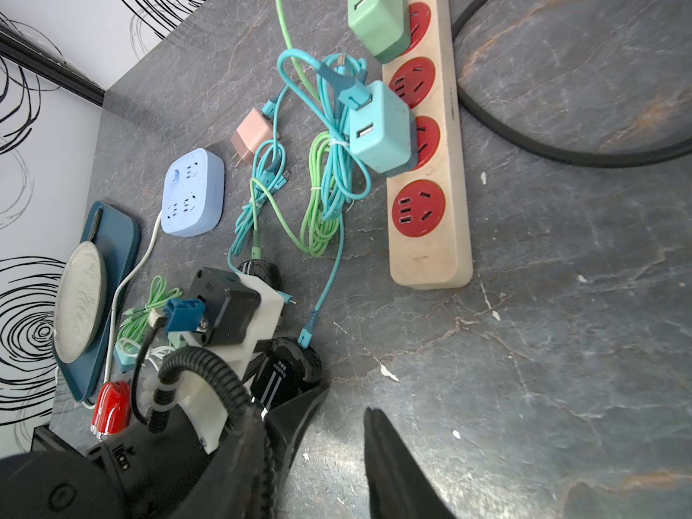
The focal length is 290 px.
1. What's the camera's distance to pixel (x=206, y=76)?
42.1 cm
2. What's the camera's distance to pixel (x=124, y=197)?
49.7 cm
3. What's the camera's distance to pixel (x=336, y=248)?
26.8 cm
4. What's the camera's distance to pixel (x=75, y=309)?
48.1 cm
